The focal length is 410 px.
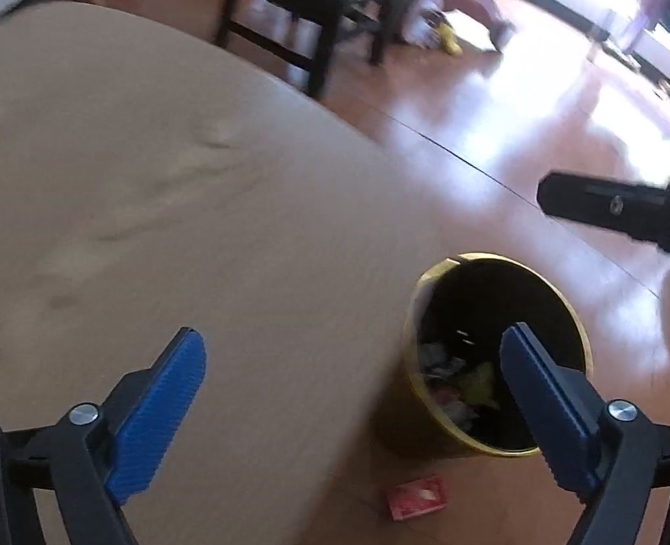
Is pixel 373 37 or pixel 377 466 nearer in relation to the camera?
pixel 377 466

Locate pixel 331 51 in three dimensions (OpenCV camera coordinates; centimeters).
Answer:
(-1.1, -53.5, 88.2)

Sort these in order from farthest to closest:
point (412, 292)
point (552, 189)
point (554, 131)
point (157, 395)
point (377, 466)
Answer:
point (554, 131) → point (377, 466) → point (412, 292) → point (552, 189) → point (157, 395)

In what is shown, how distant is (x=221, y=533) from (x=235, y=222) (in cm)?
14.8

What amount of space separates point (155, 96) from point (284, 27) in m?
1.18

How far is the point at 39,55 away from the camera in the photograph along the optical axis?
9.72 inches

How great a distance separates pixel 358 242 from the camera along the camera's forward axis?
0.21 meters

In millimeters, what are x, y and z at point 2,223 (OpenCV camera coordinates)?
(-187, -19, 169)

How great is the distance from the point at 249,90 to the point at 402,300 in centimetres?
18.3

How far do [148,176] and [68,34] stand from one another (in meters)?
0.23

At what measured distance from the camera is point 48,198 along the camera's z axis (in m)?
0.18

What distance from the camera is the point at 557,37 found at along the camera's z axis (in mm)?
1884

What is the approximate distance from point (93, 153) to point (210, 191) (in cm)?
8.4

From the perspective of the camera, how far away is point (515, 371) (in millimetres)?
97

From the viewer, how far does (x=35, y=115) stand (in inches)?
8.36

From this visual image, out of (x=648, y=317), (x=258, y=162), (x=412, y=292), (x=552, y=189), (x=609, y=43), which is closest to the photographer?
(x=552, y=189)

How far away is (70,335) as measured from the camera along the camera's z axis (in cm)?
15.4

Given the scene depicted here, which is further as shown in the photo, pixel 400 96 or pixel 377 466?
pixel 400 96

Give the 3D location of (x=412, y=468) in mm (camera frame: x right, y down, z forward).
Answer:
(114, 303, 564)

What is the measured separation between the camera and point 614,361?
2.407 feet

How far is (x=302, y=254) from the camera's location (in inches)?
7.95

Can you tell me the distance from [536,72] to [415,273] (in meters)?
1.72
